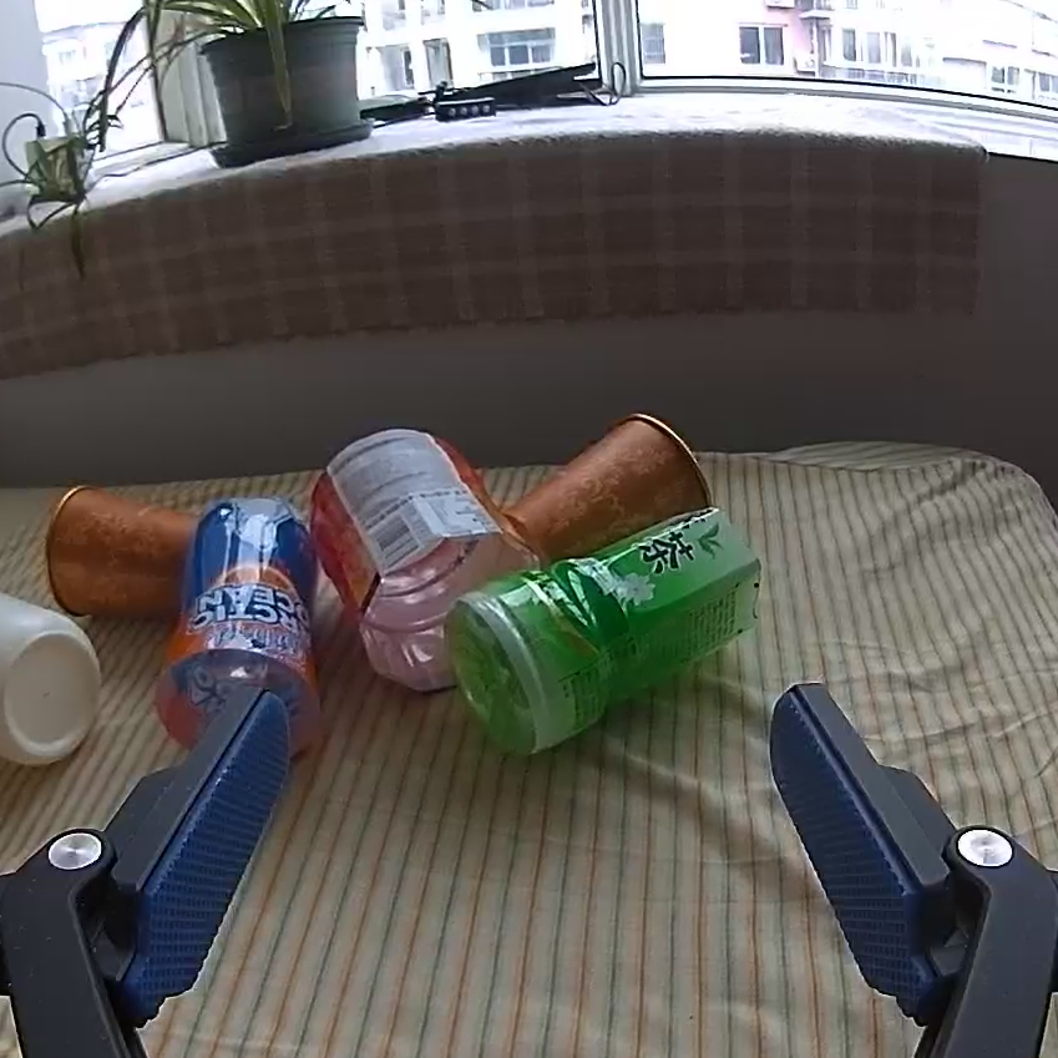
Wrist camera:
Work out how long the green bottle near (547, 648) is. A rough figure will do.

approximately 128 mm

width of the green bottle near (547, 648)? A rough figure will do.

approximately 54 mm

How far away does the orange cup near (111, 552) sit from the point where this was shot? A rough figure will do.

approximately 342 mm

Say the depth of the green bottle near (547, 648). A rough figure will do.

approximately 259 mm

